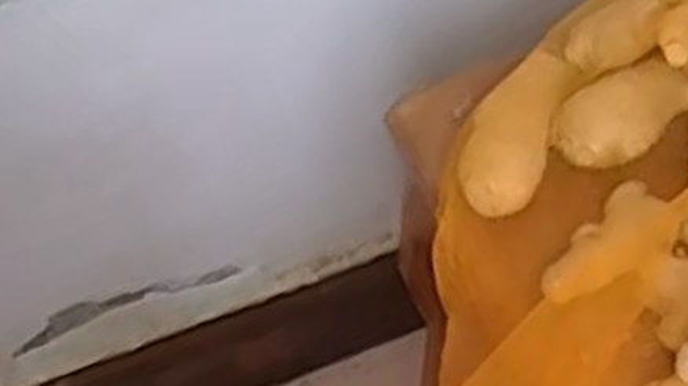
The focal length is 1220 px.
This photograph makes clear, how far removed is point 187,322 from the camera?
2.776 feet

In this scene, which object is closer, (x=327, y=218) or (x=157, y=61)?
(x=157, y=61)

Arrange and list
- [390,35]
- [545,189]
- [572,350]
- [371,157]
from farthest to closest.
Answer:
[371,157]
[390,35]
[545,189]
[572,350]

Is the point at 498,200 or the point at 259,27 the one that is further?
the point at 259,27

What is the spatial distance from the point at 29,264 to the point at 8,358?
3.43 inches

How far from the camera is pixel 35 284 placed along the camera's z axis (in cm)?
77.6

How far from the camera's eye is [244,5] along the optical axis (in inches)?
25.97

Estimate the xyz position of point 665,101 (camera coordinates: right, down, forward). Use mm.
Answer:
(140, -40, 528)

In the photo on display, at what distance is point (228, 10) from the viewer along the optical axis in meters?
0.658

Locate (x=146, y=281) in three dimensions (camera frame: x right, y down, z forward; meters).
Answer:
(-0.131, 0.059, 0.816)

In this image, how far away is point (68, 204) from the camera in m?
0.736

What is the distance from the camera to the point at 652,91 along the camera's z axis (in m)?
0.529

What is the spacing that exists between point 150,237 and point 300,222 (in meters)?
0.105

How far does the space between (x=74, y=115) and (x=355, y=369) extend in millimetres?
389

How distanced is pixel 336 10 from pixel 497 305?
243 millimetres

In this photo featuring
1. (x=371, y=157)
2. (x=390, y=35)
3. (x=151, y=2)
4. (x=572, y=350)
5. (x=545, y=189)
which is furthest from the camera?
(x=371, y=157)

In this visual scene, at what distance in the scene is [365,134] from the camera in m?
0.791

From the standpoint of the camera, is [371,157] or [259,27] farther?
[371,157]

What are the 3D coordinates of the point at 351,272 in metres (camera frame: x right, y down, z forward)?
(0.005, 0.057, 0.875)

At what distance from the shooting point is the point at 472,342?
1.712 feet

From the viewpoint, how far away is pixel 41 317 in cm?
79.9

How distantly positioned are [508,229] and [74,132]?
0.938 ft

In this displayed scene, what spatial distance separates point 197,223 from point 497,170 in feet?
1.079
